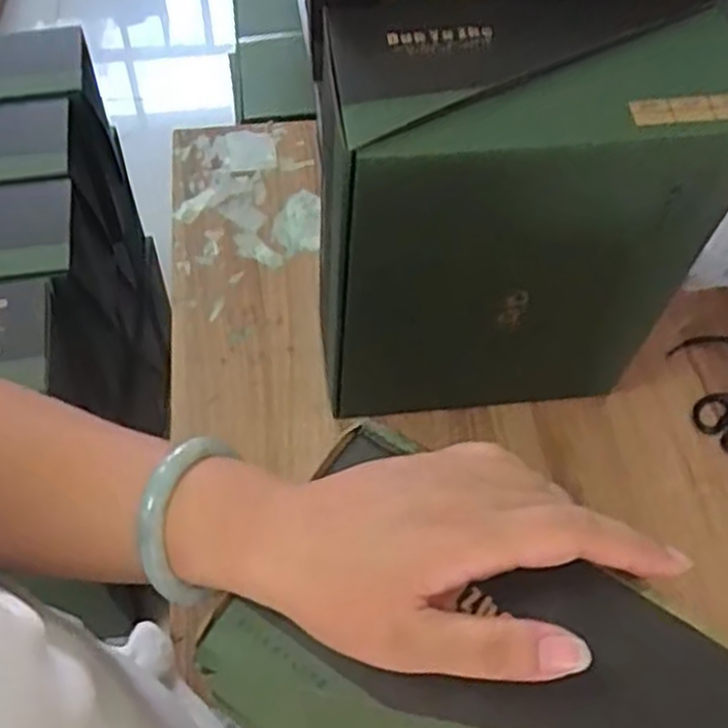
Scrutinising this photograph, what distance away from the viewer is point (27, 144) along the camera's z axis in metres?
0.873

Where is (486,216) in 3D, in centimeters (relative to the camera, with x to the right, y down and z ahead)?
(7.8, -9.5, 53.8)

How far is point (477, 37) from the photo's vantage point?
511mm

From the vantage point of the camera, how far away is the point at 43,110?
93.4cm

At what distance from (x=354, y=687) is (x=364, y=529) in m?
0.075

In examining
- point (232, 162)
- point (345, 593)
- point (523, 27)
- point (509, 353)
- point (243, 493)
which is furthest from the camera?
point (232, 162)

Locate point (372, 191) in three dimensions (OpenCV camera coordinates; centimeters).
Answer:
(0.5, -10.4, 49.9)

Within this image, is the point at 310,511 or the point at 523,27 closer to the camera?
the point at 310,511

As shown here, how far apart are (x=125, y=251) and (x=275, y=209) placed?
43.9 cm

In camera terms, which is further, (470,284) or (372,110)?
(470,284)

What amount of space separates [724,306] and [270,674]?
65.2 centimetres

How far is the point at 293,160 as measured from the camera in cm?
93.7

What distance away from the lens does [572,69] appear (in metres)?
0.510

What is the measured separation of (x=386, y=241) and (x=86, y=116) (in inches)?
22.59

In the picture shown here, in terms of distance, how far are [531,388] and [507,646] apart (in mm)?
444

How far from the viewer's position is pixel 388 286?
58.9cm

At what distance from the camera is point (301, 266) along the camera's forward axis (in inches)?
32.73

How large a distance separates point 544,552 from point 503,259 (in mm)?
316

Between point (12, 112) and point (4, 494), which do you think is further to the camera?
point (12, 112)

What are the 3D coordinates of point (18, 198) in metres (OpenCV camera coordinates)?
(-0.365, -0.174, 0.852)

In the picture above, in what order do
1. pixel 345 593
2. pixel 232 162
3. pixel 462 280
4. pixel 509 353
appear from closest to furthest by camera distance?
1. pixel 345 593
2. pixel 462 280
3. pixel 509 353
4. pixel 232 162

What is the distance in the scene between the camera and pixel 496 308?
24.30 inches

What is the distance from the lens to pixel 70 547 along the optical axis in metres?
0.345
